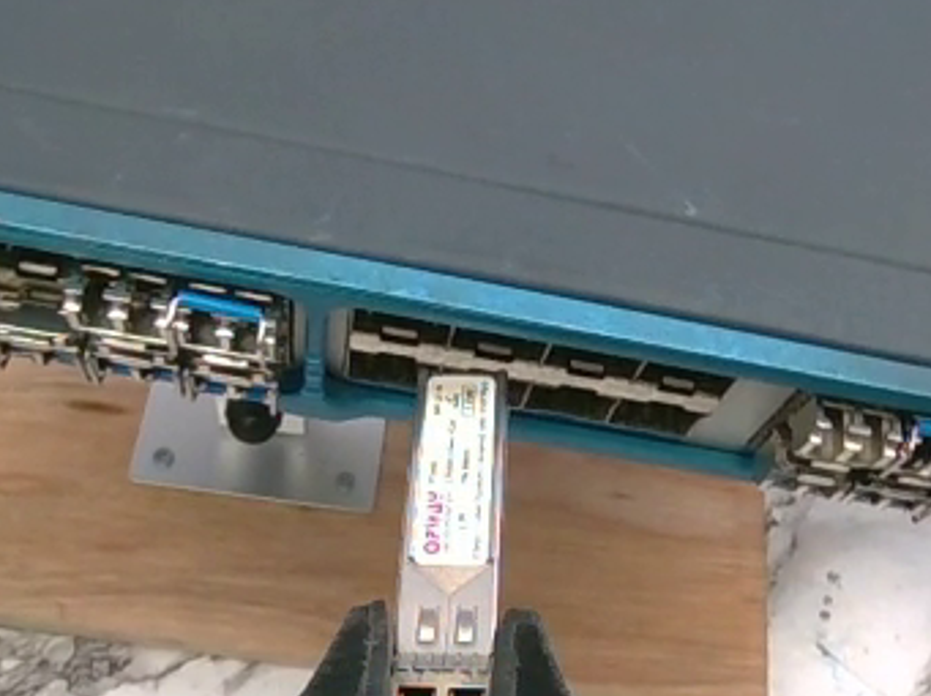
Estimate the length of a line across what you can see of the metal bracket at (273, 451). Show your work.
Real size ≈ 9.9 cm
Opposite edges: (139, 432), (377, 466)
Apparent size = √((377 - 139)² + (466 - 432)²) = 240 px
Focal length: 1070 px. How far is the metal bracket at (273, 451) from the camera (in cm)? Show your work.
Depth = focal length · real size / apparent size = 1070 · 9.9 / 240 = 44.1 cm
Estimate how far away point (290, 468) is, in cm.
44.4
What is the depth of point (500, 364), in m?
0.161
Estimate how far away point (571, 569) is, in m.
0.447
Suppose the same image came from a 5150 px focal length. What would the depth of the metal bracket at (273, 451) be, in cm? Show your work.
Depth = focal length · real size / apparent size = 5150 · 9.9 / 240 = 212.4 cm
